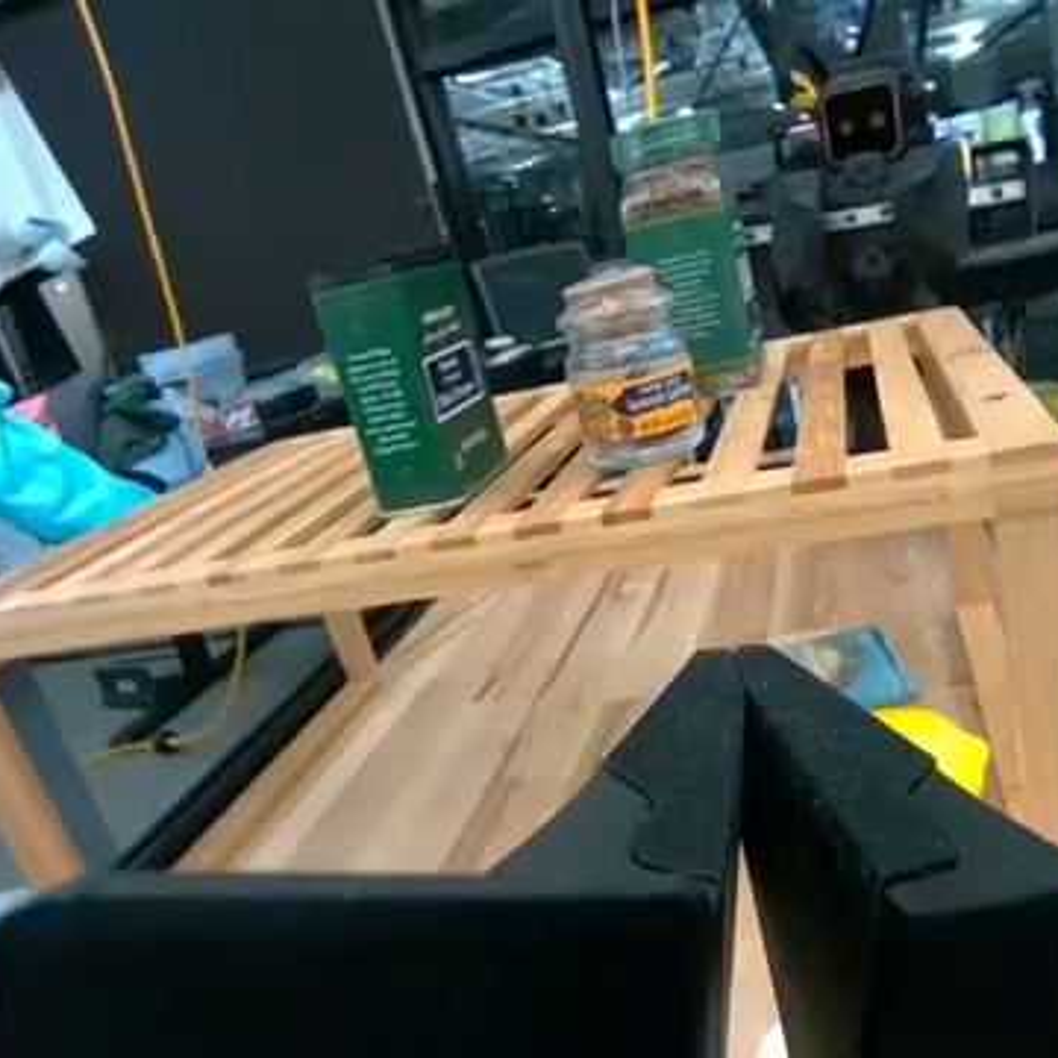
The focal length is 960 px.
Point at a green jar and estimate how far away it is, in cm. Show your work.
Location: (674, 204)
Edge pixels: (658, 122), (718, 392)
Size in pixels = sqrt((718 - 658)^2 + (392 - 122)^2) = 277 px
Actual size ≈ 10.5 cm
Distance from the camera = focal length * actual size / size in pixels = 960 * 10.5 / 277 = 36.4 cm
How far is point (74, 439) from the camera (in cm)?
154.1
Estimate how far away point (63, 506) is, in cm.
135.0
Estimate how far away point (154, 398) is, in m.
1.705
